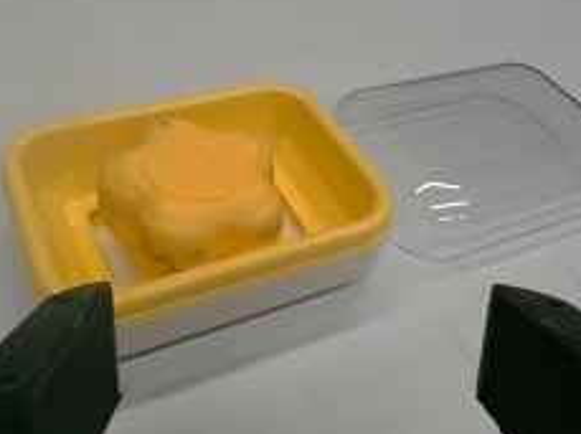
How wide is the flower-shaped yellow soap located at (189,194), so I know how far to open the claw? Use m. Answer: 0.061 meters
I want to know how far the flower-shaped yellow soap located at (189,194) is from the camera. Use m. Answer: 0.178 meters
